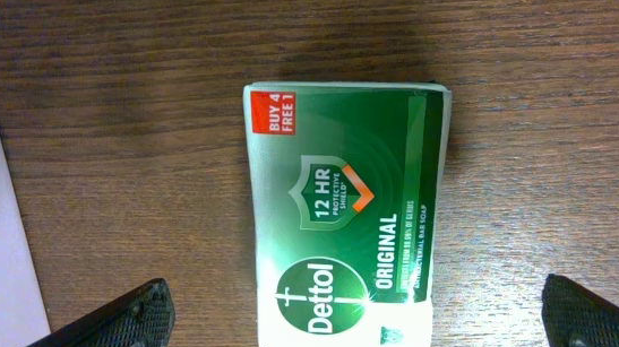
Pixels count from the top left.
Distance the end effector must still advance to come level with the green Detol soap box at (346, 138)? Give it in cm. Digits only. 2.0
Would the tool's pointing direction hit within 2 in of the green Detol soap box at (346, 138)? Yep
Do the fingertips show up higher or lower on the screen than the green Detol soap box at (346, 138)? Lower
